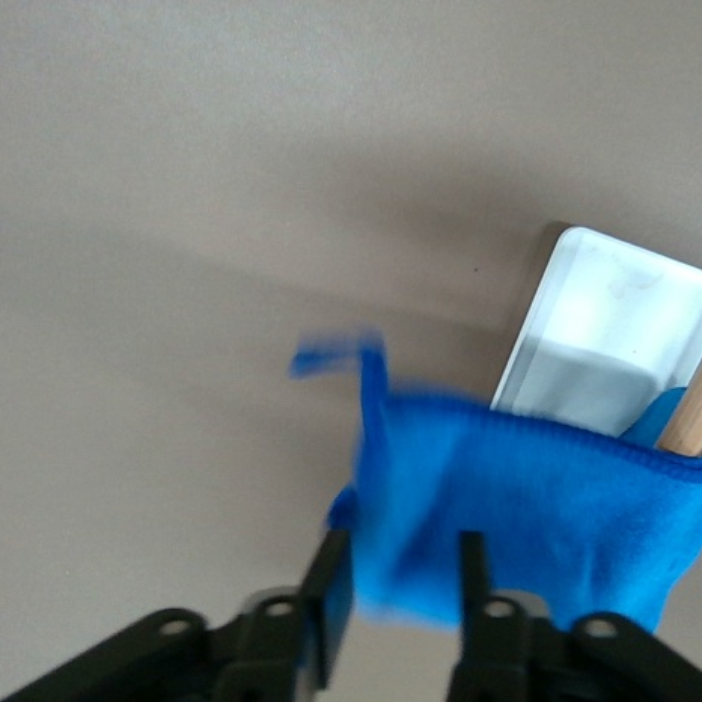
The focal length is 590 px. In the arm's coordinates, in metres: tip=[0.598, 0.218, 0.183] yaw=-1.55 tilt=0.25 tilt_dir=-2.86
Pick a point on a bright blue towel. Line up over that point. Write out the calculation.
Bright blue towel: pixel (556, 514)
Spot straight below the gripper: (403, 566)
Offset right in the picture ≈ 0.052 m
Offset up in the picture ≈ 0.001 m
Picture right, in the arm's axes = (cos(yaw), sin(yaw)) = (cos(-1.55), sin(-1.55)) = (0.021, -1.000)
Picture up, in the arm's axes = (-sin(yaw), cos(yaw)) = (1.000, 0.021)
Move = offset right · picture right + offset up · picture up = 0.052 · (0.021, -1.000) + 0.001 · (1.000, 0.021) = (0.002, -0.052) m
Target = tip + move = (0.598, 0.218) + (0.002, -0.052) = (0.600, 0.166) m
Distance to move = √(0.002² + (-0.052)²) = 0.052 m
Lined up to begin with (within 0.02 m)? 0.052 ≥ 0.02, so no
